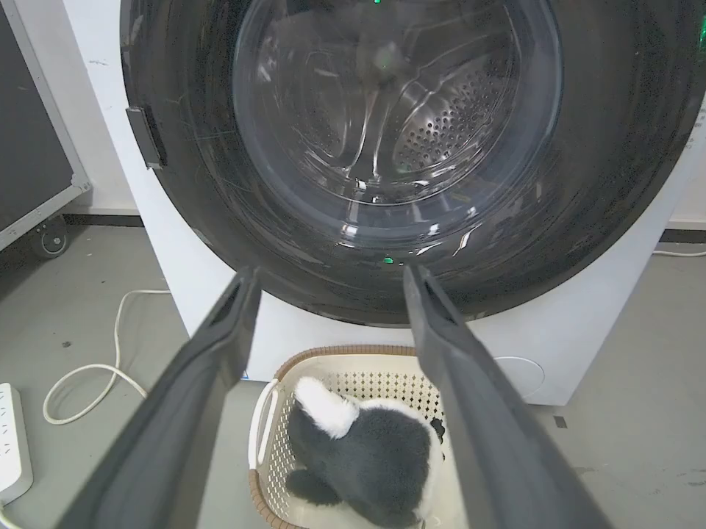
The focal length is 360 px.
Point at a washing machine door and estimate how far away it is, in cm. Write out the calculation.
Location: (610, 183)
Endpoints: (154, 163), (674, 163)
Apparent span = 674 - 154 = 520 px
True span ≈ 46.7 cm
Distance = focal length × true span / apparent span = 360 × 46.7 / 520 = 32.3 cm
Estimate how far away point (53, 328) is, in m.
0.809
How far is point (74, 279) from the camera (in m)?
0.959
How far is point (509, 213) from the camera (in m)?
0.358
